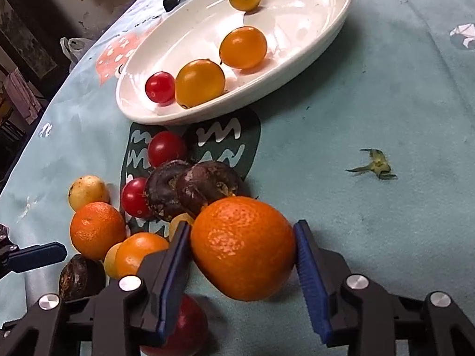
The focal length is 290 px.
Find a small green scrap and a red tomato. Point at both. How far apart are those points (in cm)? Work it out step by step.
Small green scrap: pixel (379, 165), depth ≈ 13.6 cm
Red tomato: pixel (167, 147), depth ≈ 20.1 cm
Difference across the image ≈ 12.5 cm
Depth difference = 20.1 − 13.6 = 6.5 cm
Straight-line distance = √(difference across the image² + depth difference²) = √(12.5² + 6.5²) = 14.1 cm
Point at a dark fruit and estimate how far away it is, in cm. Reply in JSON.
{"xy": [190, 334], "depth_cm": 11.2}
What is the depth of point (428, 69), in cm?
15.1
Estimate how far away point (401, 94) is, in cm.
15.4
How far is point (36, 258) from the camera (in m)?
0.176
